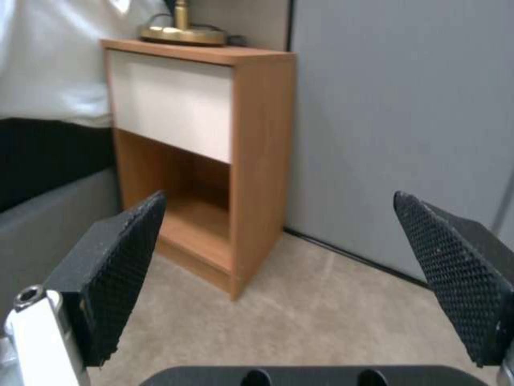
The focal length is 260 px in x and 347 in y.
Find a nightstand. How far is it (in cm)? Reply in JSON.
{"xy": [203, 150], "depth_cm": 56.9}
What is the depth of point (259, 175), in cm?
64.8
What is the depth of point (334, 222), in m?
0.80
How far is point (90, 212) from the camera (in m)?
0.69
